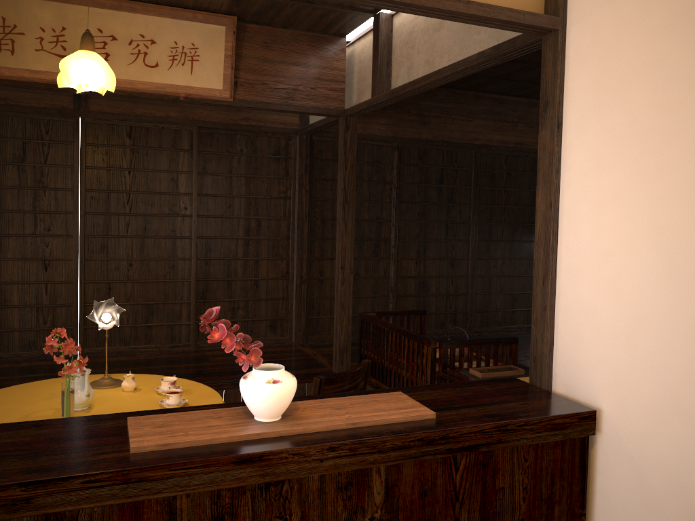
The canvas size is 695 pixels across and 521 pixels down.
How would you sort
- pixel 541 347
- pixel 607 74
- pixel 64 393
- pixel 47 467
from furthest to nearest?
pixel 64 393 → pixel 541 347 → pixel 607 74 → pixel 47 467

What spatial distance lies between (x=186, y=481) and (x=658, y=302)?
1604 millimetres

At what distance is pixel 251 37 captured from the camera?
432 centimetres

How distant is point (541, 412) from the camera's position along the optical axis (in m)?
2.19

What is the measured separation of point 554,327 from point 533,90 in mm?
4412

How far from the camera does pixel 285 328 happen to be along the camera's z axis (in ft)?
19.0

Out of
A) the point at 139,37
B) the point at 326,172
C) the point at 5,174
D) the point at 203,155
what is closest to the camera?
the point at 139,37

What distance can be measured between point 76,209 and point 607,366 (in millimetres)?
4309

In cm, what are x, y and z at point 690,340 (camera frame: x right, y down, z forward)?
(109, 31, 191)

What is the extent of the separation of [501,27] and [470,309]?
4.44m

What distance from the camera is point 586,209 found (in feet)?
7.65

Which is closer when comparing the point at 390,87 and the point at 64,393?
the point at 64,393

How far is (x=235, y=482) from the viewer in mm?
1728

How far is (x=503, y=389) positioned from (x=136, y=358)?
139 inches

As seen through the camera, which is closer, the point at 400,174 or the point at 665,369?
the point at 665,369

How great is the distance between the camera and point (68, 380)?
2.72 m

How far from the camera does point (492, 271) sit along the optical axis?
6609mm

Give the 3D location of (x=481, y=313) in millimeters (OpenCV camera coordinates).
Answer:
(1466, 773, 6579)

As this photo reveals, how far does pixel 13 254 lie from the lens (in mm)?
4861

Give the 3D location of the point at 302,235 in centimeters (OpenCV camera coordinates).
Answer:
(-43, -8, 574)

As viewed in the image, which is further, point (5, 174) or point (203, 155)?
point (203, 155)

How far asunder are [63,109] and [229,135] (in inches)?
54.4

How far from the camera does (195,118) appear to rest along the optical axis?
5.33 metres
